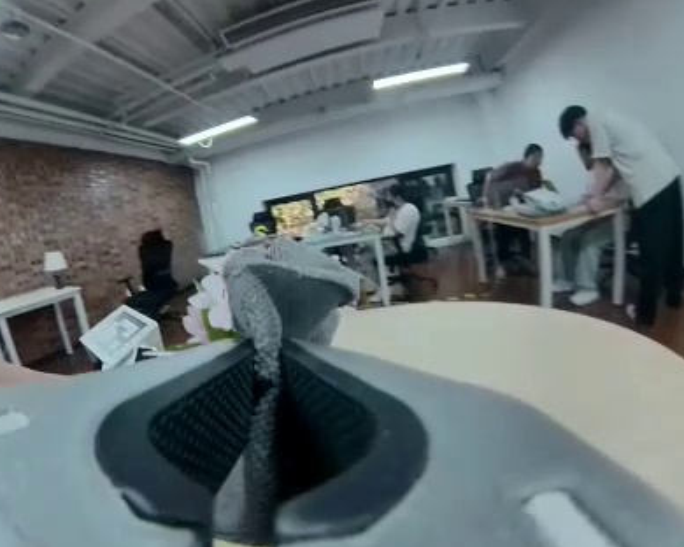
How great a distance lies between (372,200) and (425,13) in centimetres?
294.4

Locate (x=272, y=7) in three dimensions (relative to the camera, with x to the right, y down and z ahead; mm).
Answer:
(-486, -2358, 1567)

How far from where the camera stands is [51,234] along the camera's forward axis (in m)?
1.739

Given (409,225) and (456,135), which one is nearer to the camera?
(409,225)

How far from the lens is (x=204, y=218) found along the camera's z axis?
4.572 meters

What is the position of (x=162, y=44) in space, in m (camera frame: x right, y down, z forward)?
(-1.619, -2.132, 1.496)

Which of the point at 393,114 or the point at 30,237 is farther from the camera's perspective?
the point at 393,114

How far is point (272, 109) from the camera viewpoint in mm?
3725

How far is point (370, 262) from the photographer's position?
2887 mm

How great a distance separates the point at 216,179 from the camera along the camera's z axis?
4334mm

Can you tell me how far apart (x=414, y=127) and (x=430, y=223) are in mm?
1679

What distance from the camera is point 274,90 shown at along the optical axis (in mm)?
3317

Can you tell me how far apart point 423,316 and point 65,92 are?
12.267 ft

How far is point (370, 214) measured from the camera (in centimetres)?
463.7

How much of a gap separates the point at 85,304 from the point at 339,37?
403.7 cm

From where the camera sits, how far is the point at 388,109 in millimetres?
3954

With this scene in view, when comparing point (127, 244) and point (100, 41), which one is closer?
point (100, 41)
